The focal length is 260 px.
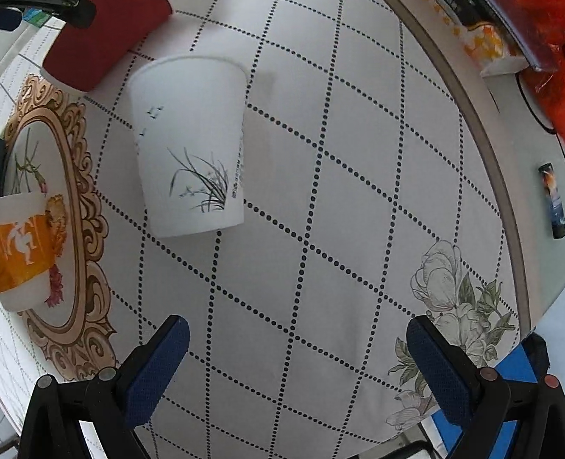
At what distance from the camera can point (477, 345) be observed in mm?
165

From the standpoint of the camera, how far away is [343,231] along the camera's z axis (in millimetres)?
166

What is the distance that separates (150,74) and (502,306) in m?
0.304

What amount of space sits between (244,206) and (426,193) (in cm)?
12.7

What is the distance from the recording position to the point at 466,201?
165mm

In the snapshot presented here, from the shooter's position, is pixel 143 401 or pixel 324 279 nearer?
pixel 143 401

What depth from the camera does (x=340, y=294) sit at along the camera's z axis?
16.6 centimetres

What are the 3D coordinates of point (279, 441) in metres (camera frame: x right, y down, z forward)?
(-0.006, 0.177, 0.166)

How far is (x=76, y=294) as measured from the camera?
0.167 m

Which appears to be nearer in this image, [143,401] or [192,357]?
[143,401]

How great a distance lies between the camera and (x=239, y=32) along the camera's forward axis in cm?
16.5

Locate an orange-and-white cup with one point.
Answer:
(18, 251)

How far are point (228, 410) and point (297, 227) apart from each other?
15.1cm

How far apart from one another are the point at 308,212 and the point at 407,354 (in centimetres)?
13.0

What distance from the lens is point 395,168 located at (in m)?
0.165

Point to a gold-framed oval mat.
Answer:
[70,217]

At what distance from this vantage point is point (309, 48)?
165 millimetres

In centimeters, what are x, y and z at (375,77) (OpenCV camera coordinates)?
(6.8, -11.7, 16.5)

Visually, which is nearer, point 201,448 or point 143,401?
point 143,401
